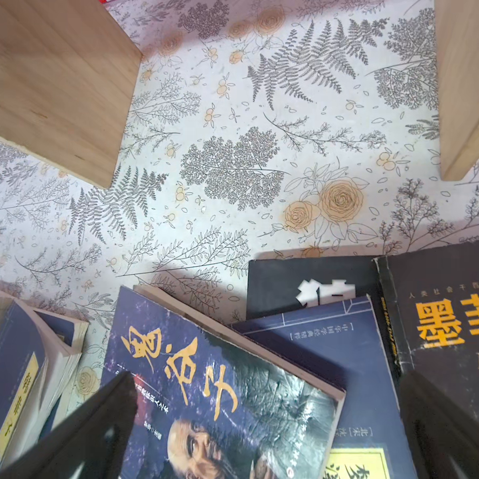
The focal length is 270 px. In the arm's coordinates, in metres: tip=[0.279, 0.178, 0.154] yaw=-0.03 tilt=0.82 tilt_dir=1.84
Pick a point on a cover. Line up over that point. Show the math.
Cover: pixel (230, 416)
Spot straight below the gripper: (318, 356)
Offset right in the picture ≈ -0.063 m
Offset up in the picture ≈ -0.040 m
Picture right, in the arm's axes = (cos(yaw), sin(yaw)) = (cos(-0.03), sin(-0.03)) = (1.000, -0.030)
Picture up, in the arm's axes = (-sin(yaw), cos(yaw)) = (0.030, 1.000)
Move = offset right · picture right + offset up · picture up = -0.063 · (1.000, -0.030) + (-0.040) · (0.030, 1.000) = (-0.064, -0.038) m
Goal = tip + move = (0.279, 0.178) + (-0.064, -0.038) = (0.215, 0.140) m
Length of the move = √((-0.064)² + (-0.038)²) = 0.074 m
Already lined up (within 0.02 m)? 0.074 ≥ 0.02, so no
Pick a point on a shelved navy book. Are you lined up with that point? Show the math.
Shelved navy book: pixel (326, 338)
Spot straight below the gripper: (318, 356)
Offset right in the picture ≈ 0.008 m
Offset up in the picture ≈ 0.012 m
Picture right, in the arm's axes = (cos(yaw), sin(yaw)) = (cos(-0.03), sin(-0.03)) = (1.000, -0.030)
Picture up, in the arm's axes = (-sin(yaw), cos(yaw)) = (0.030, 1.000)
Move = offset right · picture right + offset up · picture up = 0.008 · (1.000, -0.030) + 0.012 · (0.030, 1.000) = (0.008, 0.012) m
Goal = tip + move = (0.279, 0.178) + (0.008, 0.012) = (0.287, 0.190) m
Length of the move = √(0.008² + 0.012²) = 0.014 m
Lined up (within 0.02 m)? 0.014 < 0.02, so yes
